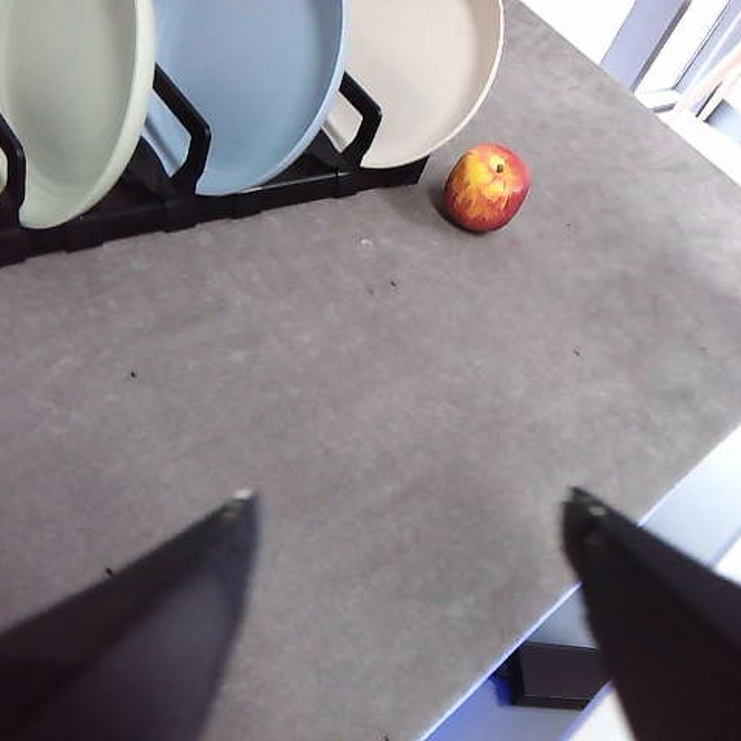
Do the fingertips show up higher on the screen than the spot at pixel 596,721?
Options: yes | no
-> yes
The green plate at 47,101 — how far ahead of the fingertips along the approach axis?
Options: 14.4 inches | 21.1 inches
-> 14.4 inches
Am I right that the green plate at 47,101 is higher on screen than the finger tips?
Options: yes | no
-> yes
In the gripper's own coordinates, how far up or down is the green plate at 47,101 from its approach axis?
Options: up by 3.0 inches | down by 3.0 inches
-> up by 3.0 inches
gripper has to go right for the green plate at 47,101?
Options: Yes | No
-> No
